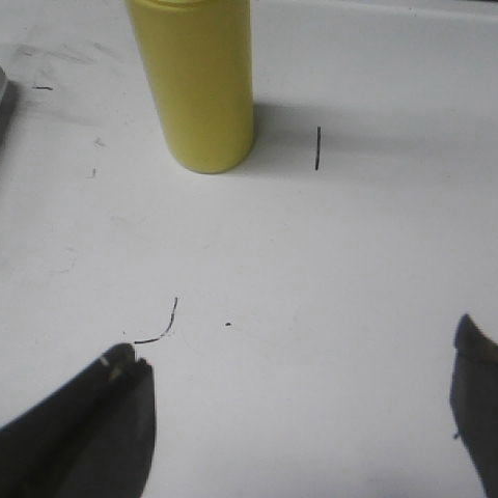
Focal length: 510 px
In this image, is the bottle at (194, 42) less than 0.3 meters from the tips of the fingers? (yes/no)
yes
